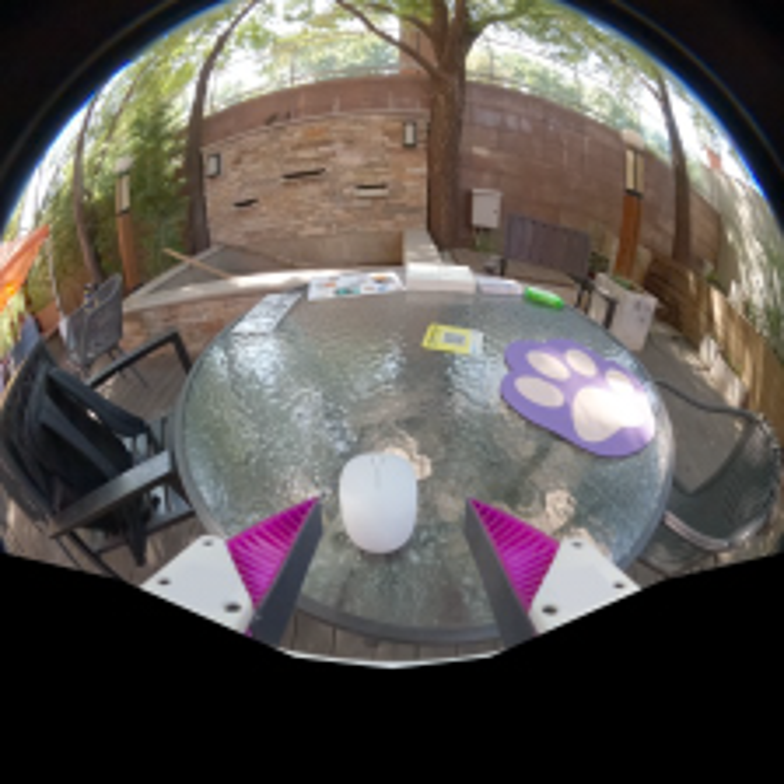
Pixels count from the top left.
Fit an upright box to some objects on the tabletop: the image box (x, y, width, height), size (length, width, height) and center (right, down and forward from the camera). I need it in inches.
- white computer mouse: [340, 452, 76, 101], [3.5, 2.3, 1.2], [-0.4, 3.5, 9.4] in

